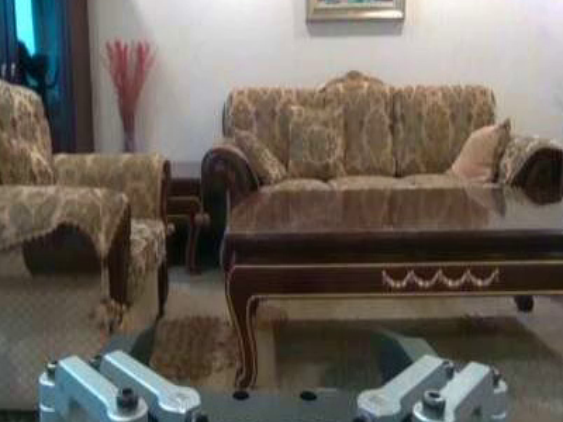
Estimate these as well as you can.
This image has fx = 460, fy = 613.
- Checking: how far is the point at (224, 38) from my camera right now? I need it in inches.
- Around 141.4 in.
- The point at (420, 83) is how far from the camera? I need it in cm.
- Around 372.7 cm.
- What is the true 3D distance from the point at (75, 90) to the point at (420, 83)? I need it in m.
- Around 2.691 m.
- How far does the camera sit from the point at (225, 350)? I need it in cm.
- Around 211.6 cm.
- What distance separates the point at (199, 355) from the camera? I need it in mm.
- Around 2081 mm.
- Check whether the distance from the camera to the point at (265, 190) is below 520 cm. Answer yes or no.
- Yes.
